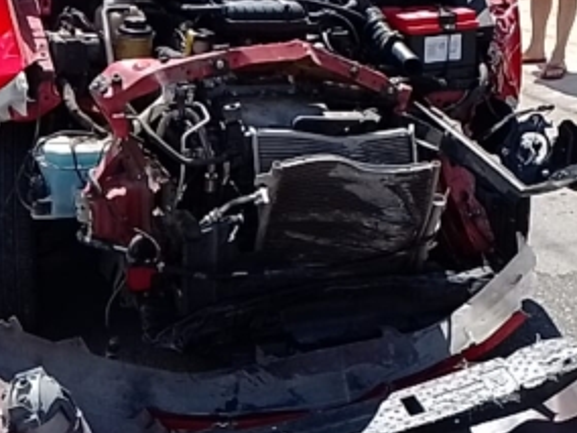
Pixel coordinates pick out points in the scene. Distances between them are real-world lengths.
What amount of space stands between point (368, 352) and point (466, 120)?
1053 mm

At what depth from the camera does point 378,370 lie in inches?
137

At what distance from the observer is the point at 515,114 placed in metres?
4.16

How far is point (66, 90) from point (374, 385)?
1188 mm

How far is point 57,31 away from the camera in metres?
3.48

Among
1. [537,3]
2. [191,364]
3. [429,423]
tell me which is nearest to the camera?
[429,423]

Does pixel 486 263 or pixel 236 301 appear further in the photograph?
pixel 486 263

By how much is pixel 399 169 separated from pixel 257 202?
43 cm

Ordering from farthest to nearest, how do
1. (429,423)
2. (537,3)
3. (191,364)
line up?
(537,3) → (191,364) → (429,423)

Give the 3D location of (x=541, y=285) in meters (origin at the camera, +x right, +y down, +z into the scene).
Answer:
(0.94, 0.25, 4.64)

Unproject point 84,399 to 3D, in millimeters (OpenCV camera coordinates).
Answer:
(-563, 502, 3381)

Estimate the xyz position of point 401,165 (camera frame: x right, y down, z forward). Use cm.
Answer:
(31, -14, 345)

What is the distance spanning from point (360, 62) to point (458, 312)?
32.4 inches

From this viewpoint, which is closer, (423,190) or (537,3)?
(423,190)

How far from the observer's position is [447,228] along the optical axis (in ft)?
13.0

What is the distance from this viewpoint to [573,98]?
7.18 metres

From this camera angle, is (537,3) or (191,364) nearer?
(191,364)

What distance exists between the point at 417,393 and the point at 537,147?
1.11 m

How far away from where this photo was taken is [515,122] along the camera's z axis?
411 centimetres

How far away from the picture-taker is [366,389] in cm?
342

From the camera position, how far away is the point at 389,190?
133 inches

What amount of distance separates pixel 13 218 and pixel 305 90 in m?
0.95

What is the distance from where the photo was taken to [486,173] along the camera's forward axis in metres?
3.64
